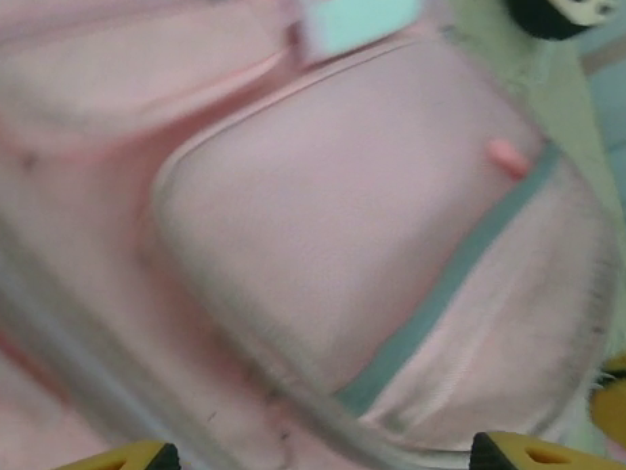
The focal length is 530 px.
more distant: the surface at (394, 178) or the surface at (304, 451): surface at (394, 178)
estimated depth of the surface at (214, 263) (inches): 6
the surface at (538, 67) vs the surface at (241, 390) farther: surface at (538, 67)
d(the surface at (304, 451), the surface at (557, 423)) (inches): 3
